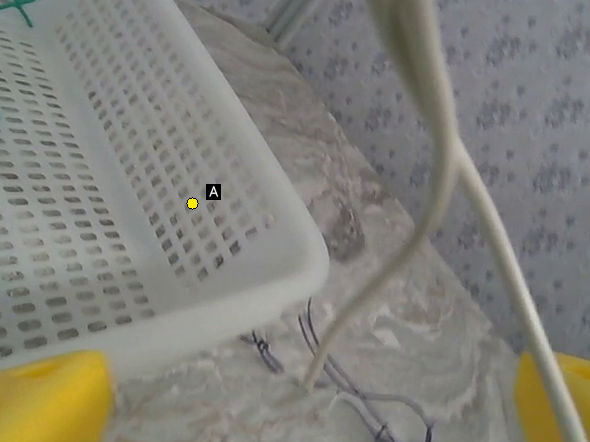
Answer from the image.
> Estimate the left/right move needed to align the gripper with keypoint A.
7.3 cm left.
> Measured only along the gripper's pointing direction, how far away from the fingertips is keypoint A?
19.1 cm.
